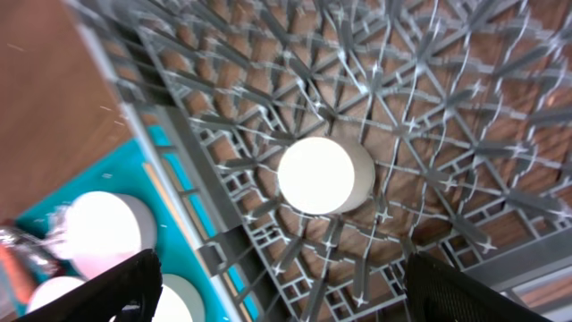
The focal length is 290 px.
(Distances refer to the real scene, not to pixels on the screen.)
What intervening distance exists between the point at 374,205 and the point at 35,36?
572 millimetres

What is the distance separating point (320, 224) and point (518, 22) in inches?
10.60

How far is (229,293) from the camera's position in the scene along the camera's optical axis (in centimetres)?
26.6

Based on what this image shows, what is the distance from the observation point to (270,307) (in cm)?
31.1

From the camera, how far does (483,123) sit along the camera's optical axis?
277 mm

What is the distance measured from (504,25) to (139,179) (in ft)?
1.490

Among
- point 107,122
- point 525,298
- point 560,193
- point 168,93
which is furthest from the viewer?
point 107,122

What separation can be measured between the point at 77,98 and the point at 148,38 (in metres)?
0.165

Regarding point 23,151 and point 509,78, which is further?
point 23,151

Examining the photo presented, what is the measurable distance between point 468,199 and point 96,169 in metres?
0.470

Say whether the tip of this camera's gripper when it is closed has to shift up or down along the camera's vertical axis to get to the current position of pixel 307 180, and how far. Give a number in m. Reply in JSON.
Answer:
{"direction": "up", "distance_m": 0.020}

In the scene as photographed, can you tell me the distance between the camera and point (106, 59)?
0.963ft

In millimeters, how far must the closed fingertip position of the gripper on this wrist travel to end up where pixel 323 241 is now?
157

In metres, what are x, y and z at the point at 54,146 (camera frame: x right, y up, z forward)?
(-0.363, 0.022, 0.456)

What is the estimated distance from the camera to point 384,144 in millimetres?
309

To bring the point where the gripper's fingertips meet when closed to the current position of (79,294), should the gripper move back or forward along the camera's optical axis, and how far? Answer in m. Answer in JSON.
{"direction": "back", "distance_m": 0.032}

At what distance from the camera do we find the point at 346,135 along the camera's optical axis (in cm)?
32.1

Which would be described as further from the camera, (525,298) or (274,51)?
(274,51)

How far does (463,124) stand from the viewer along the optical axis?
282 mm

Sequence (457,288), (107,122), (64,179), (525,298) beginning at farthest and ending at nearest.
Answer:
(64,179), (107,122), (525,298), (457,288)

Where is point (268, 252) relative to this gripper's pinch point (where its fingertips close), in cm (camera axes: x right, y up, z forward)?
(-1.8, -7.7, 25.6)

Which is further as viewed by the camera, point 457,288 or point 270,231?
point 270,231

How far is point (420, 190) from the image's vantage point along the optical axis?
300 millimetres

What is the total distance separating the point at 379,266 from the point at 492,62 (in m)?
0.232

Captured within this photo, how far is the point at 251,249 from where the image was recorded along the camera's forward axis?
0.341 metres

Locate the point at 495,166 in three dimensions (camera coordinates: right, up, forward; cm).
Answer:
(20.5, -0.7, 27.8)

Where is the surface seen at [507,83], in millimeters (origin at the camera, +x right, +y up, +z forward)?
(213, 73, 273)
